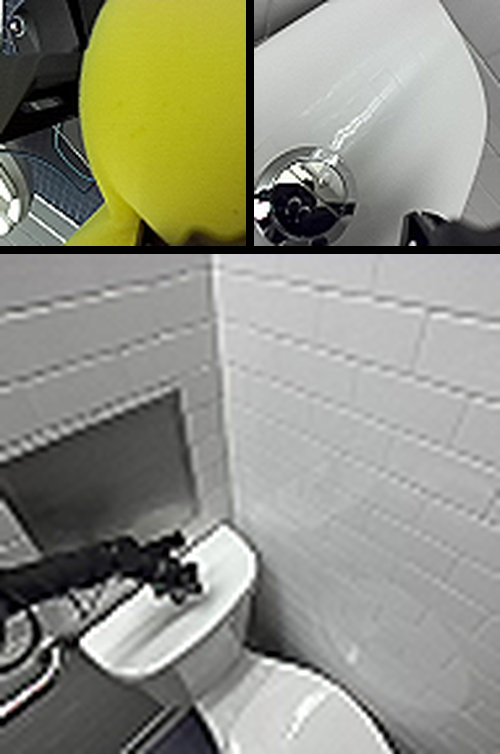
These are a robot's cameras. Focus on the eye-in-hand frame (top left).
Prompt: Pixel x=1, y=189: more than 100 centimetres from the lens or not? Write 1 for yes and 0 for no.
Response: 0

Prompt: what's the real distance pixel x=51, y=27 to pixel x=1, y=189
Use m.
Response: The direct distance between pixel x=51, y=27 and pixel x=1, y=189 works out to 0.513 metres.

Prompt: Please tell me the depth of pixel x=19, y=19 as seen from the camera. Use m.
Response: The range from the camera to pixel x=19, y=19 is 0.596 metres.

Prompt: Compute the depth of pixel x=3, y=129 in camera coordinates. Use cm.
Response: Pixel x=3, y=129 appears at a camera distance of 18.4 centimetres.

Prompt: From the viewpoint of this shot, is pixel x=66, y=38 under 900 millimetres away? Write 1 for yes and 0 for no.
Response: 1

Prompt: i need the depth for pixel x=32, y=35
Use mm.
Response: The estimated depth of pixel x=32, y=35 from the camera is 598 millimetres.

